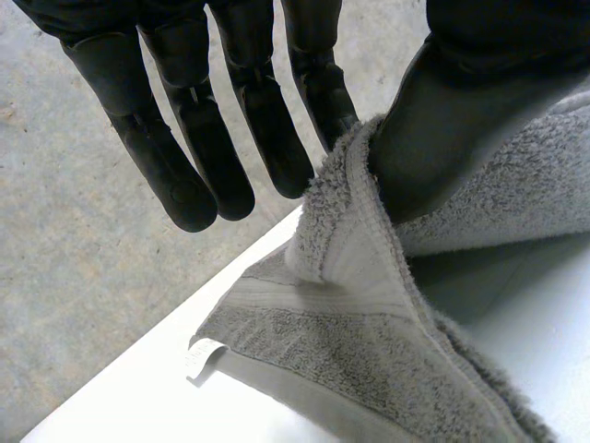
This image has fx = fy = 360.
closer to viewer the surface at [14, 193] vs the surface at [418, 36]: The surface at [14, 193].
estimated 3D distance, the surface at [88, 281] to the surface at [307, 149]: 48 cm.
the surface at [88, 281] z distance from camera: 60 cm.
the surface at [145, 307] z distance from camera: 63 cm.
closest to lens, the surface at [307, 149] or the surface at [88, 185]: The surface at [88, 185].
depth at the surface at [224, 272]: 66 cm.
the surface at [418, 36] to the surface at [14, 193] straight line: 93 cm.
